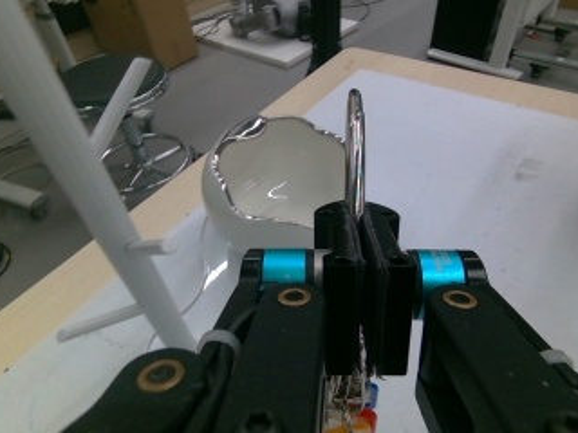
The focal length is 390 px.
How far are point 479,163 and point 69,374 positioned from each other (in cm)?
46.3

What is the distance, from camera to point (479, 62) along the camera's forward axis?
1954 millimetres

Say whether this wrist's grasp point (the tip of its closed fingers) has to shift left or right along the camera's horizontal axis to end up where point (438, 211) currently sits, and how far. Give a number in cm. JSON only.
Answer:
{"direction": "right", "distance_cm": 14.1}

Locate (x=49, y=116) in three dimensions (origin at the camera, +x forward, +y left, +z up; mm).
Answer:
(160, 94, 40)

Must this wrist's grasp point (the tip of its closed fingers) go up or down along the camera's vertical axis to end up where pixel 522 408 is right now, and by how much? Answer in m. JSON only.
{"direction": "down", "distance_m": 0.017}

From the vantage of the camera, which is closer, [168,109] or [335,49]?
[335,49]

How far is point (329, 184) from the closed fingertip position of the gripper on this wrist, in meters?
0.255

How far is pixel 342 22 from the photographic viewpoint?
2423 millimetres

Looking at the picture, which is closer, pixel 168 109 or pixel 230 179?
pixel 230 179

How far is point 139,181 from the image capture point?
4.683ft

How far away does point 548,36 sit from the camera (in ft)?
7.028

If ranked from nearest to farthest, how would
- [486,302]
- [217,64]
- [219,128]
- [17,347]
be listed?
1. [486,302]
2. [17,347]
3. [219,128]
4. [217,64]

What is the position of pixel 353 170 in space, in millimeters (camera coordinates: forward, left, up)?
(113, -19, 13)

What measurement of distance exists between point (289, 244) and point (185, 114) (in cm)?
166.9

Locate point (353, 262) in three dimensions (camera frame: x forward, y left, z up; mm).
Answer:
(81, -13, -10)

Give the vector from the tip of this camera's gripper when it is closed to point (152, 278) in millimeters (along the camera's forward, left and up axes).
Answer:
(125, 97, -29)

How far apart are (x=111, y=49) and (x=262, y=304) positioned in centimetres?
249.7

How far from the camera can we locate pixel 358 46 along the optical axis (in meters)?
2.199

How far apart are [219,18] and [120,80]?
1693 mm

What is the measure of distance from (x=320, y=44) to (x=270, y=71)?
2.423ft

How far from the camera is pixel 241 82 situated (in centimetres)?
201.6

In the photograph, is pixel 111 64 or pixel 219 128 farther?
pixel 219 128

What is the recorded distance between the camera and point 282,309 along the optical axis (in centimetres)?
6.9

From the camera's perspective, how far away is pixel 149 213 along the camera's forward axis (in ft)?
1.488

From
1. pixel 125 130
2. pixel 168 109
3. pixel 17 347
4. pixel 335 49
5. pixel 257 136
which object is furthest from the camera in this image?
pixel 168 109

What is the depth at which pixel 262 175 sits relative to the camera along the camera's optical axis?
36.8 cm

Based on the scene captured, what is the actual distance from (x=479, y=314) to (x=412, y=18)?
110.65 inches
